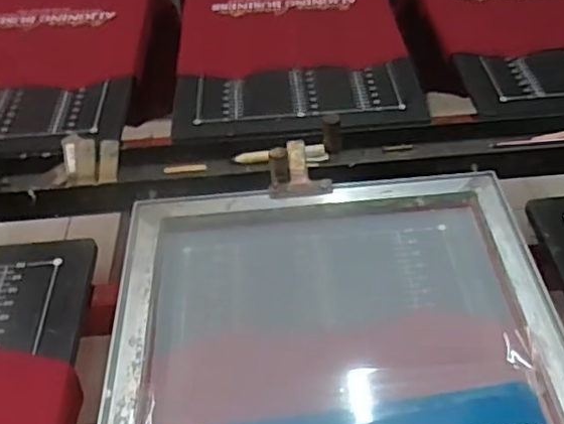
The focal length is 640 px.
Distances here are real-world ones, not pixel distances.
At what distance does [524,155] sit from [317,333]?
0.403m

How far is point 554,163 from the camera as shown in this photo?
33.68 inches

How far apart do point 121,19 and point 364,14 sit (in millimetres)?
453

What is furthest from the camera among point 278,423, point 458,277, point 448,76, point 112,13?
point 112,13

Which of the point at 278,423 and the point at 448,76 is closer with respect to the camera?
the point at 278,423

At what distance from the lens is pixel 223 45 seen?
1.139 m

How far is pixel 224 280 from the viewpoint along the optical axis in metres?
0.751

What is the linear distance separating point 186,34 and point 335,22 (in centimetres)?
27.0

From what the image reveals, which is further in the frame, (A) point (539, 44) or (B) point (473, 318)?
(A) point (539, 44)

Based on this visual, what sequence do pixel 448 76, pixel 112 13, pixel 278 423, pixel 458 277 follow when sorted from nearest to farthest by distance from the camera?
pixel 278 423 < pixel 458 277 < pixel 448 76 < pixel 112 13

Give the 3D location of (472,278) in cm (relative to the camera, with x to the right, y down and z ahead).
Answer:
(21.8, 7.6, 70.9)

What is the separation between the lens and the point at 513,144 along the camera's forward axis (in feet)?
2.918

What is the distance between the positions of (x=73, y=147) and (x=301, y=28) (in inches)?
19.75

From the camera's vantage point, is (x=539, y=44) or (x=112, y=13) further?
(x=112, y=13)

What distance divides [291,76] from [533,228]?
1.555 ft

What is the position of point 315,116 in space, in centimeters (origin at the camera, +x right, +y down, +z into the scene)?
(5.2, -14.4, 97.0)

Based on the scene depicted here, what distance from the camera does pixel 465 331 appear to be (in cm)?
65.7

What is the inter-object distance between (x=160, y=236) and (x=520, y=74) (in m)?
0.635

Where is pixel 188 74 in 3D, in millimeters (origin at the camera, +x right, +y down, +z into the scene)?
(-150, -225, 1073)

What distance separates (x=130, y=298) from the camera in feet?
2.327

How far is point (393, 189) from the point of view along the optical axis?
2.669 feet

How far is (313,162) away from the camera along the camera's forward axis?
88.0 cm

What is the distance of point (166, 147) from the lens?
0.926 m
